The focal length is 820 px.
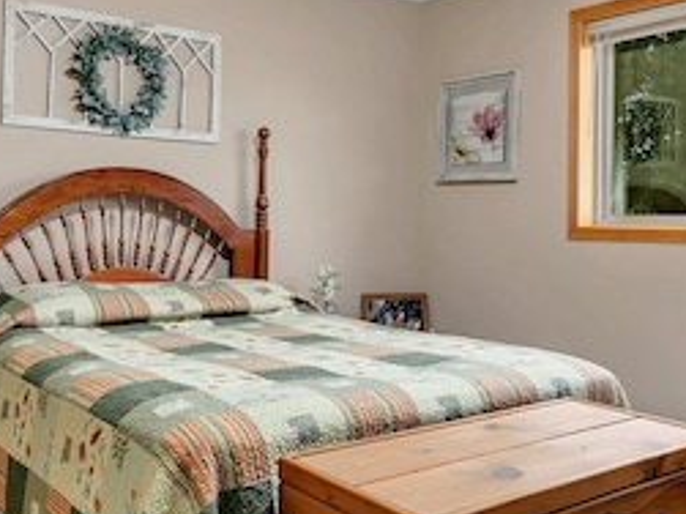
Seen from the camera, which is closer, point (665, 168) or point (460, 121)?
point (665, 168)

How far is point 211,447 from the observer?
1.69m

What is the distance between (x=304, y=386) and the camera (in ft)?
6.74

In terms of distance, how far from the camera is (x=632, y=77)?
378 cm

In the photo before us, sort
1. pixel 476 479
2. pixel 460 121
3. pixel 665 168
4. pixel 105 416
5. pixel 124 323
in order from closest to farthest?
pixel 476 479 → pixel 105 416 → pixel 124 323 → pixel 665 168 → pixel 460 121

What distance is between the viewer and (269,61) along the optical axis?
13.5 ft

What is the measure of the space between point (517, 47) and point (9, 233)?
2575mm

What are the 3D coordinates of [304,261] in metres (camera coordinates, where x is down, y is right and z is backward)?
(0.02, -0.21, -4.31)

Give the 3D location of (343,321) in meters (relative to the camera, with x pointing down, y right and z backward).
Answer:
(0.26, -0.01, -3.37)

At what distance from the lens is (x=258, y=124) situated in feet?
13.4

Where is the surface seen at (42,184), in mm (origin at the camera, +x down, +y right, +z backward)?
(-310, -1278, -3408)

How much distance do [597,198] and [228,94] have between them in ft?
6.01

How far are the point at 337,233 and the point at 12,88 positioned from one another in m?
1.83

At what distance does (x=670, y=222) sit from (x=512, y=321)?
927mm

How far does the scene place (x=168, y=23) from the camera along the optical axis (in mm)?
3749

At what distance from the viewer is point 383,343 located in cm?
282

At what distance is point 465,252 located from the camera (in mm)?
4426

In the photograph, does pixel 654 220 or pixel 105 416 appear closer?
pixel 105 416

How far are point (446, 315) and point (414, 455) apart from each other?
286 centimetres

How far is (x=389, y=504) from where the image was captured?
1.44 m

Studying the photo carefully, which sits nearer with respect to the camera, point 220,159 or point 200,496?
point 200,496

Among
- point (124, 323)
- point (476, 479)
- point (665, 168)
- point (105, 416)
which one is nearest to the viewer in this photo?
point (476, 479)

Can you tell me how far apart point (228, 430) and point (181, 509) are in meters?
0.20
